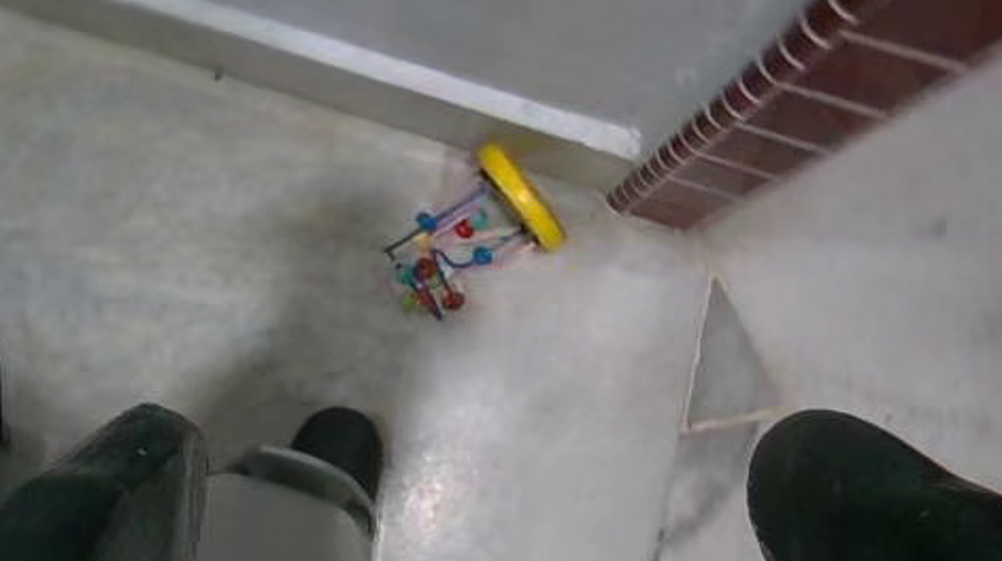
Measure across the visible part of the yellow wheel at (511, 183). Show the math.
Physical size ~ 8.4 cm
Edge pixels: (482, 146), (559, 245)
Size in the image = sqrt((559 - 482)**2 + (245 - 146)**2) = 125 px
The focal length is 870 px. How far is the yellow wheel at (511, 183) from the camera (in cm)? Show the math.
Depth = focal length * physical size / size in the image = 870 * 8.4 / 125 = 58.5 cm
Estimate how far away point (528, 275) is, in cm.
65.2
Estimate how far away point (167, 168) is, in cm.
63.6
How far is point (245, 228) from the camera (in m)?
0.641
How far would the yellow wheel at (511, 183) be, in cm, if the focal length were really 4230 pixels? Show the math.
Depth = focal length * physical size / size in the image = 4230 * 8.4 / 125 = 284.3 cm
